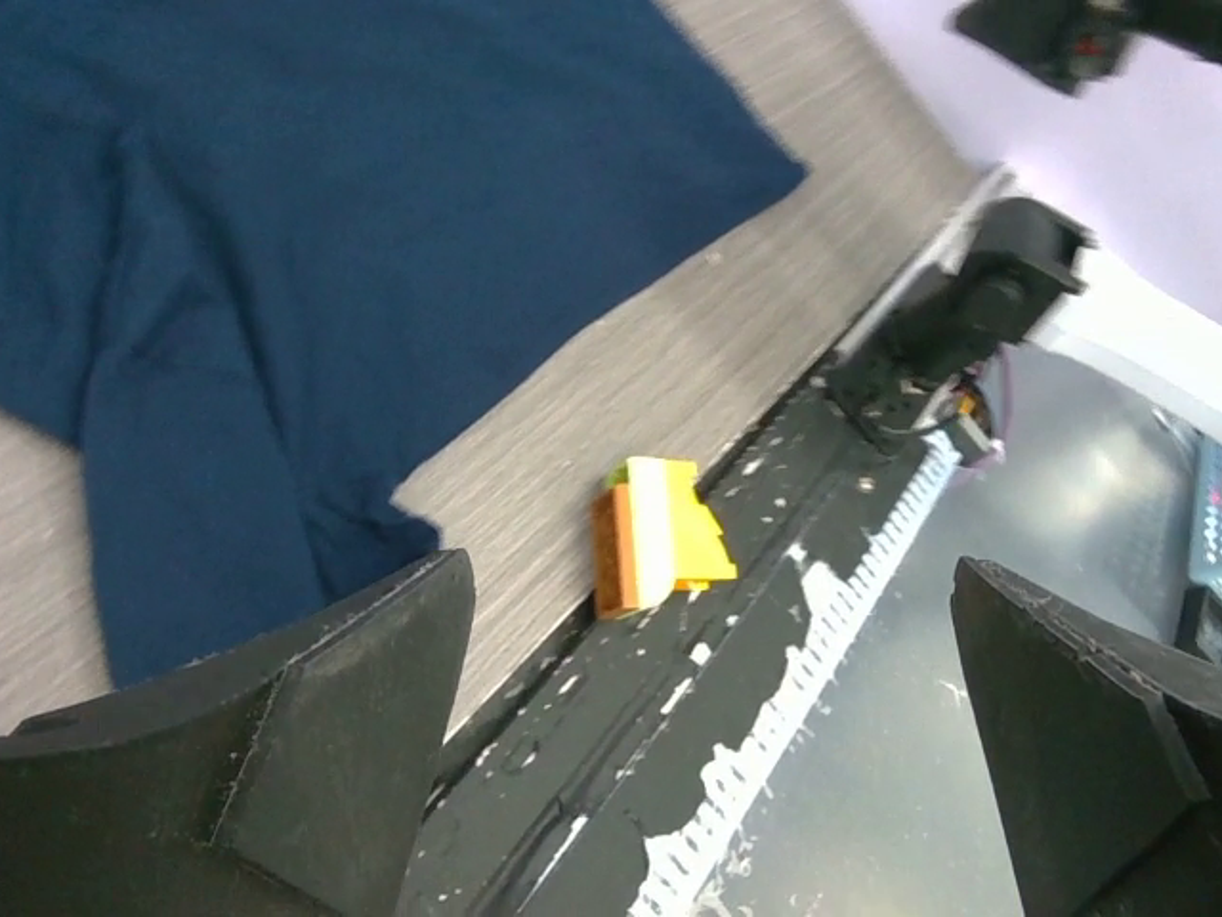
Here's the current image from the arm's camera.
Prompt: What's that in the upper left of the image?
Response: It's a dark blue piece of fabric spread on the wood-grain surface.

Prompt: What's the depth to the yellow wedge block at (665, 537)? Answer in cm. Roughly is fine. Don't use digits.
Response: forty-two centimetres

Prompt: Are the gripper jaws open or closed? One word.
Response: Open

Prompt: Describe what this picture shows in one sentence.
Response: A wrist-camera view between two dark gripper jaws shows a small yellow and orange object by the edge of a wood-grain surface, with a navy cloth lying on it and black hardware off to the right.

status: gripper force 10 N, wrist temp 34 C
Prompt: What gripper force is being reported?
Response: The reported gripper force is 10 N.

